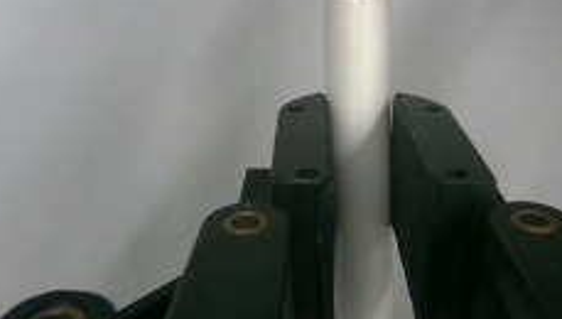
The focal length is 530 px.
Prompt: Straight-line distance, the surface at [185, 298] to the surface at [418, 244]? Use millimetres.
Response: 39 mm

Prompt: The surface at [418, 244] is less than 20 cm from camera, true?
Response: yes

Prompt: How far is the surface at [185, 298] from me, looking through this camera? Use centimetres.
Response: 6 cm

